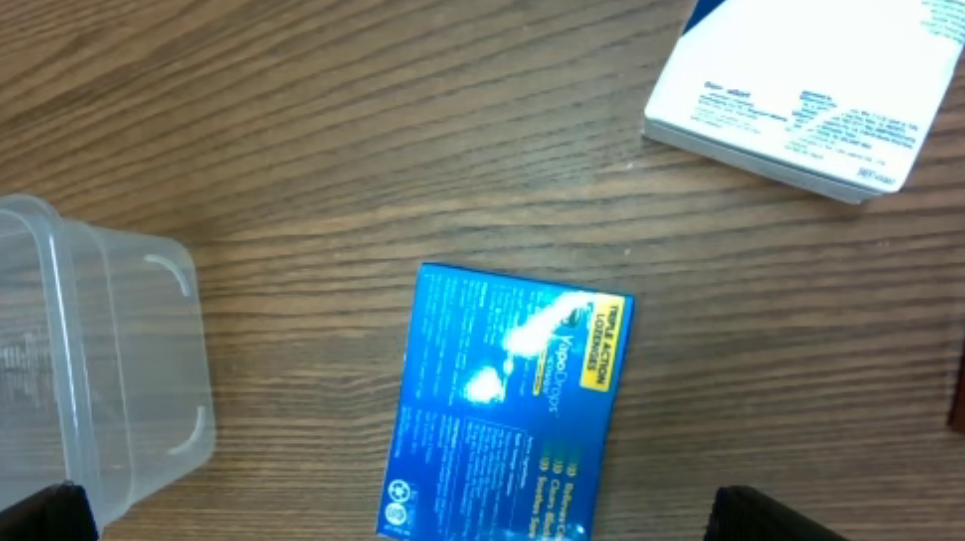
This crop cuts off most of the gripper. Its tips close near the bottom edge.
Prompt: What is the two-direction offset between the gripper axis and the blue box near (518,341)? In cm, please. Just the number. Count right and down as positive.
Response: [4.7, 4.8]

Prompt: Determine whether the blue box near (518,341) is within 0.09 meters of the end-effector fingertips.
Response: no

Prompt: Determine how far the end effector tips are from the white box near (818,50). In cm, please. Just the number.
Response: 20.4

